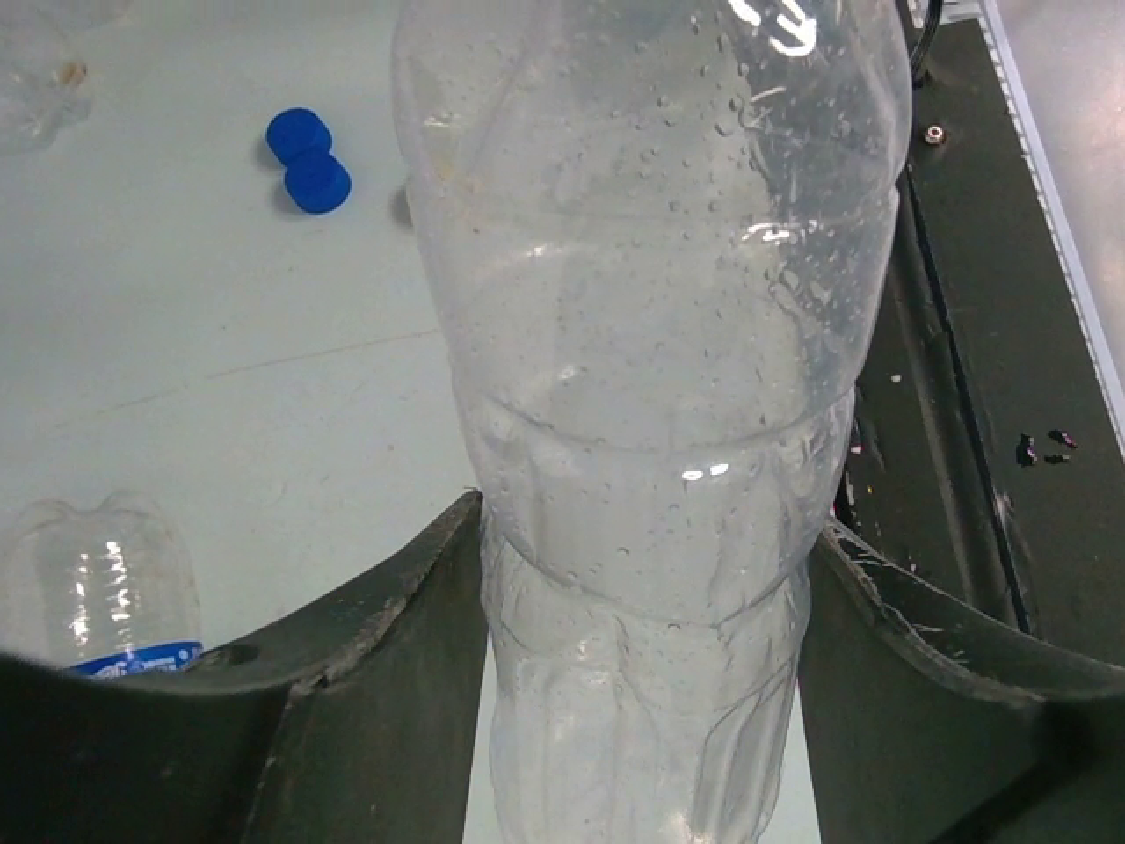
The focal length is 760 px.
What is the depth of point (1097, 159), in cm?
36.8
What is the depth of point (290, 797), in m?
0.062
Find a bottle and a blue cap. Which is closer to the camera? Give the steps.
Bottle: at (97, 602), depth: about 28.5 cm
Blue cap: at (320, 183), depth: about 37.7 cm
Depths: 28.5 < 37.7
Answer: bottle
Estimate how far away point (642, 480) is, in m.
0.087
